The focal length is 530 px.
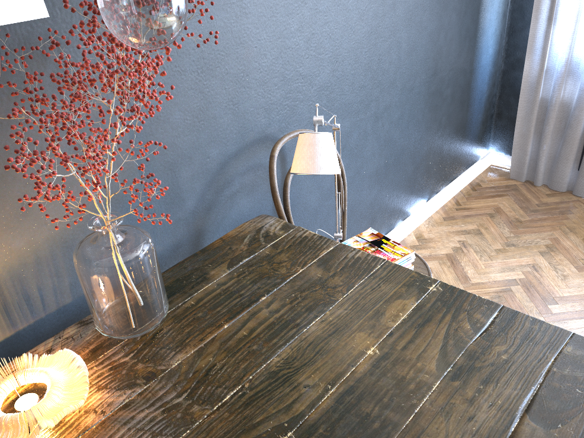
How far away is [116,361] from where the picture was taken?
1184 millimetres

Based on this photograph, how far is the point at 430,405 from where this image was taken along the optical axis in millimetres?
1022

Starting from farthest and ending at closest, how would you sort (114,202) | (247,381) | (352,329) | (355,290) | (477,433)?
(114,202)
(355,290)
(352,329)
(247,381)
(477,433)

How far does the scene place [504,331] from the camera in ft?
3.89

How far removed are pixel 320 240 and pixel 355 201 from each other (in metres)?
0.91

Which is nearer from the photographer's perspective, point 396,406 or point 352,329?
point 396,406

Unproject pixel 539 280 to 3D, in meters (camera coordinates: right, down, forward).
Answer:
(1.17, 0.29, 2.47)

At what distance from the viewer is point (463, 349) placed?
3.76 ft

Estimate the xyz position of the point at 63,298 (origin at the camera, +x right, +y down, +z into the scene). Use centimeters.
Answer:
(-62, 21, 141)

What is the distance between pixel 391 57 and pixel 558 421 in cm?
172

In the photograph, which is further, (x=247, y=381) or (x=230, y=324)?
(x=230, y=324)

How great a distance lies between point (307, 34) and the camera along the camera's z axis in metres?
1.85

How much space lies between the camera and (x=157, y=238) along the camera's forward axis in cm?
160

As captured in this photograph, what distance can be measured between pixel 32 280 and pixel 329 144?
82cm

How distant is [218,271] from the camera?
146 centimetres

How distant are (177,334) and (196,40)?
823 millimetres

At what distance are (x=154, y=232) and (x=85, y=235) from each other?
22cm

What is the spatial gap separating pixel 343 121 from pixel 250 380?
1.33 meters

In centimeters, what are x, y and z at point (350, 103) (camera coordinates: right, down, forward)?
(24, -47, 217)

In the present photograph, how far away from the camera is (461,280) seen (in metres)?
2.51

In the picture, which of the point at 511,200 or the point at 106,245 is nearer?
the point at 106,245

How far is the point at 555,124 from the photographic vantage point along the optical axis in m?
3.07

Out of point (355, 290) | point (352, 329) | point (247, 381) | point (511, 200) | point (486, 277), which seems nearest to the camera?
point (247, 381)
